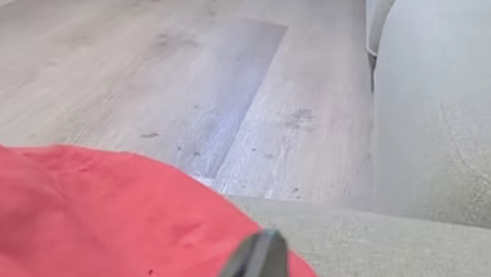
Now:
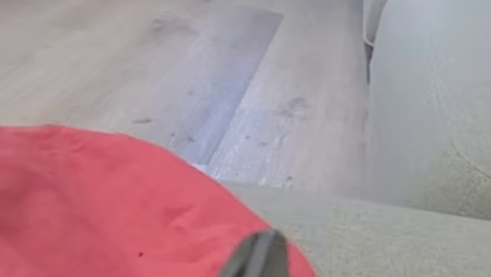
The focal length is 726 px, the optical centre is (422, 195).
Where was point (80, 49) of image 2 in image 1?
[86, 65]
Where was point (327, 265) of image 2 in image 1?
out of view
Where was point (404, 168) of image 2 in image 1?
[410, 178]
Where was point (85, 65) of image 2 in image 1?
[90, 81]
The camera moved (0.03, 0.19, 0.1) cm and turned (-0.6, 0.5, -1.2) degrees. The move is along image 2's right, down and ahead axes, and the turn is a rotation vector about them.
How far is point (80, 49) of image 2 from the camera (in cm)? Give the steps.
Match in image 1: (86, 65)
Lens distortion: small
Without the rotation = (86, 65) rotated by (0.6, -0.5, 1.2) degrees = (80, 49)
Disparity in x = 80 - 80 = 0 px, too small to triangulate
Depth by eye ≈ 159.3 cm
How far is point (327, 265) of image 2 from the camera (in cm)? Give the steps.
Match in image 1: out of view, so can't triangulate
Depth by eye ≈ 33.8 cm
